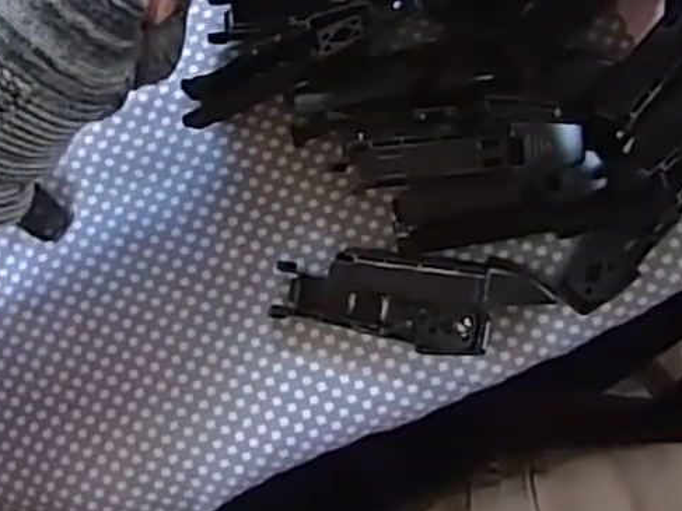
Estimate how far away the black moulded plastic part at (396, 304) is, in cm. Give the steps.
Edges: (286, 282), (557, 301)
True size ≈ 8.6 cm
Apparent size = √((557 - 286)² + (301 - 282)²) = 272 px
Focal length ≈ 840 px
Distance = focal length × true size / apparent size = 840 × 8.6 / 272 = 26.6 cm
